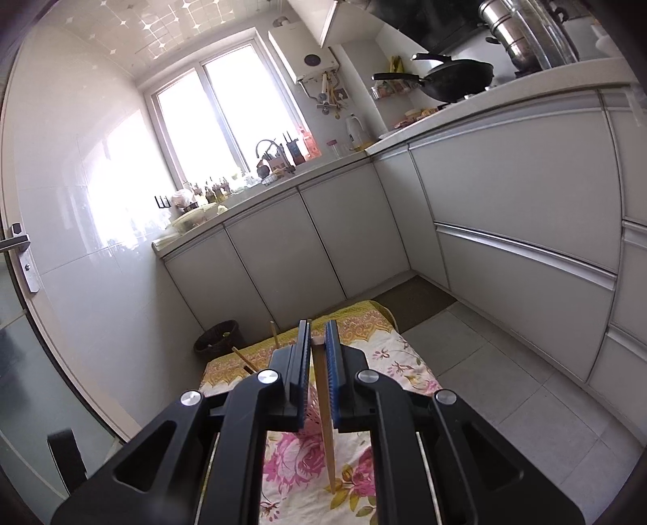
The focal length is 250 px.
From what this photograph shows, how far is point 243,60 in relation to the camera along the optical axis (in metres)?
1.459

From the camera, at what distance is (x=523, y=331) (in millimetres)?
559

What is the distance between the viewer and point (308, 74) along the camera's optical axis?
1.333 metres

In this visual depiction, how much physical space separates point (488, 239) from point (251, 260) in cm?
103.1

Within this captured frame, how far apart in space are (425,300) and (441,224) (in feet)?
1.535

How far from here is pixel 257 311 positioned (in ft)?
4.213

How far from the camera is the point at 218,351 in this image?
0.976m

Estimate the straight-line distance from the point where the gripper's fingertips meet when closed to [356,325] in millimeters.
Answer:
575

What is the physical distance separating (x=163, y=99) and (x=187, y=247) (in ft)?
4.922

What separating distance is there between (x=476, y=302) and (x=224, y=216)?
116.2cm

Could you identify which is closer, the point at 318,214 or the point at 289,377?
the point at 289,377

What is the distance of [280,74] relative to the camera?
1446 mm

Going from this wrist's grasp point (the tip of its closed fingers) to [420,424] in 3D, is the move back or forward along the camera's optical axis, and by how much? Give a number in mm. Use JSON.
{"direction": "back", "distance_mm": 68}

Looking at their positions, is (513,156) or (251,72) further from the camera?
(251,72)

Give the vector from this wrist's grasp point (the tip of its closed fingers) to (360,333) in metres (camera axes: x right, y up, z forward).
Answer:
(0.109, -0.142, 0.518)

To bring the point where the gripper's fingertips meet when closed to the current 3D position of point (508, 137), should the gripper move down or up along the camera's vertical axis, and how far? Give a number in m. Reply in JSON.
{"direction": "up", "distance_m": 0.316}

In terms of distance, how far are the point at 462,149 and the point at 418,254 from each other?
0.690 metres

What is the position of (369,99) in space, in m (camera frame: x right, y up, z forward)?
(0.322, 1.065, 1.300)

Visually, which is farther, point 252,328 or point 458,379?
point 252,328

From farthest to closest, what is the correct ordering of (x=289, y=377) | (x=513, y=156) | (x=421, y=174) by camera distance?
(x=421, y=174) → (x=513, y=156) → (x=289, y=377)

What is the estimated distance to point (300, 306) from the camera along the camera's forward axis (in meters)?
1.315

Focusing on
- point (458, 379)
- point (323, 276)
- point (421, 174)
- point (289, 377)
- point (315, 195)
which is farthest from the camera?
point (323, 276)

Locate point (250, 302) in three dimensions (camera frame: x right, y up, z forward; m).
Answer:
(-0.359, -0.186, 1.267)

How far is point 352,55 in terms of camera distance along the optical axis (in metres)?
1.178

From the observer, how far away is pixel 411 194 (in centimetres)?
95.8

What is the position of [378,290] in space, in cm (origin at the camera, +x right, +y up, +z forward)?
(33.5, -13.3, 137.0)

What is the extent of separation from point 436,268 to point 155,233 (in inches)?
57.36
